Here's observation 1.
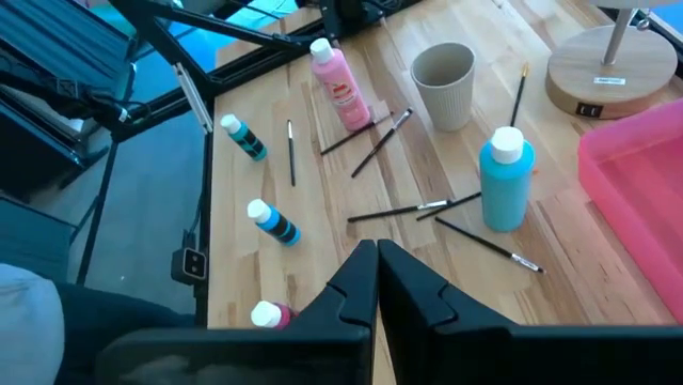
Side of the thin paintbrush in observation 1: right.
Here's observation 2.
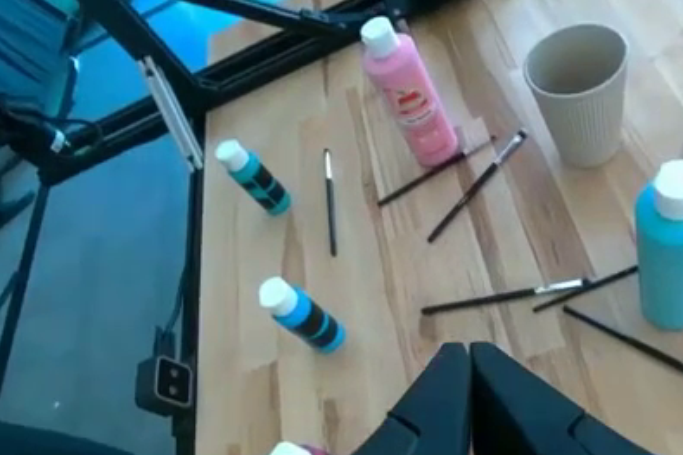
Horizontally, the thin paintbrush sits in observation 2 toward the right.
